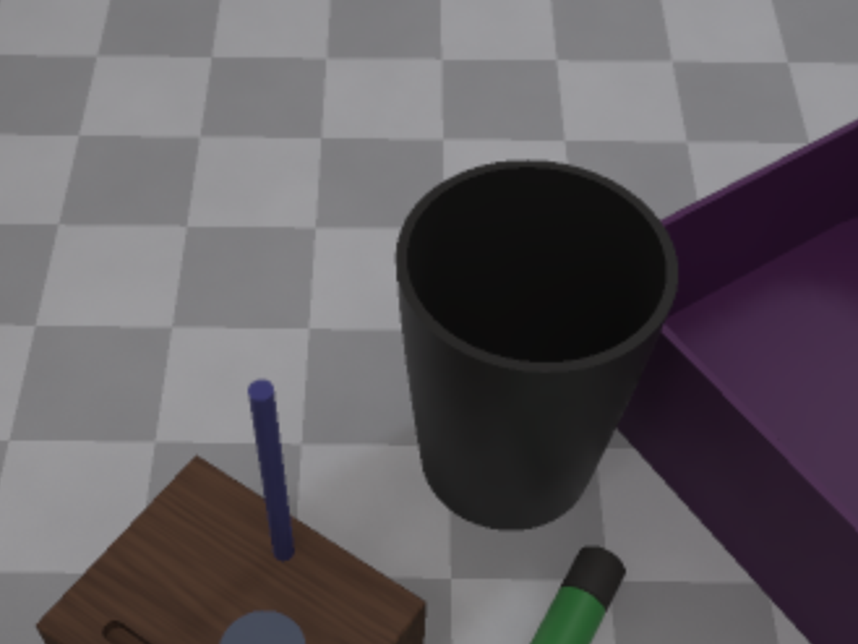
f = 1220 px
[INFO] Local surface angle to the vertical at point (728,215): 0 deg
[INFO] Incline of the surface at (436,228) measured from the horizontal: 86 deg
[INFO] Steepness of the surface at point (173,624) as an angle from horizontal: 0 deg
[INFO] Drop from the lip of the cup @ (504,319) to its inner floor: 7.9cm
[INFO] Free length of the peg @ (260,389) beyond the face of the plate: 6.5cm
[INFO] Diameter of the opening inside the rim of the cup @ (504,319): 6.0cm
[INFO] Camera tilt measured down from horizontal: 51 deg
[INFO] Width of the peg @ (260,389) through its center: 0.5cm
